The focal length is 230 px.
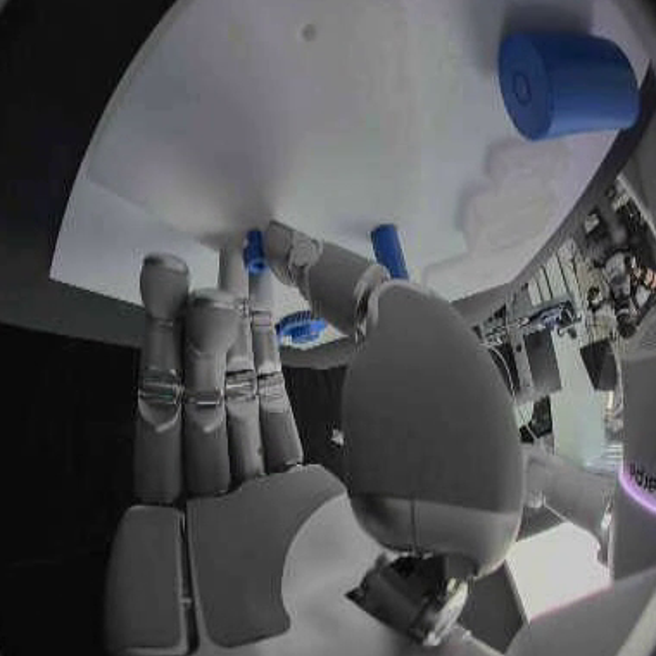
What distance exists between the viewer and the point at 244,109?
0.200ft

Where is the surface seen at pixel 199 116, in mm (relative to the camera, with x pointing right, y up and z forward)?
(-41, 57, 57)

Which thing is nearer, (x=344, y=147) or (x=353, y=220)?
(x=344, y=147)

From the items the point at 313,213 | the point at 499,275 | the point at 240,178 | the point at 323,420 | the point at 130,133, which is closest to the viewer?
the point at 130,133

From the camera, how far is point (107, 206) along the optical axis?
72 mm

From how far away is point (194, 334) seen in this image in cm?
7.2

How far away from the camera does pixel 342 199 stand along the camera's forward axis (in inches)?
4.40

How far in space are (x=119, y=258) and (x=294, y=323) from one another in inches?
7.18

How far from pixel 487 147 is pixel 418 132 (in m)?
0.05

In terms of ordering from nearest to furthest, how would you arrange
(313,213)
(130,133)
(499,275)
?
(130,133) < (313,213) < (499,275)

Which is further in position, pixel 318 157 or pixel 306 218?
pixel 306 218

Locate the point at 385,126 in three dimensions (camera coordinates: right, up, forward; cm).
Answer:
(2.5, 6.6, 8.1)

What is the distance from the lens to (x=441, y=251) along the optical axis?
0.19 meters

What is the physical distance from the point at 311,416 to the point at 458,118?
4.989 feet

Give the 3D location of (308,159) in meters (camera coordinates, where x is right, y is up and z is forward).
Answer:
(-0.007, 0.056, 0.087)

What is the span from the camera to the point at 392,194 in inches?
4.62

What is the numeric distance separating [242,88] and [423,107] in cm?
7.0

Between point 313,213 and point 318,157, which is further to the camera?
point 313,213

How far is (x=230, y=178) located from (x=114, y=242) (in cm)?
8.3

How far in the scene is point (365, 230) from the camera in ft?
0.45

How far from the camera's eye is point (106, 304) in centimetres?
15.6

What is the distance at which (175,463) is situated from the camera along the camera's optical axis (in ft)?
0.21

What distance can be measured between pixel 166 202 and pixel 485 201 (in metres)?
0.19
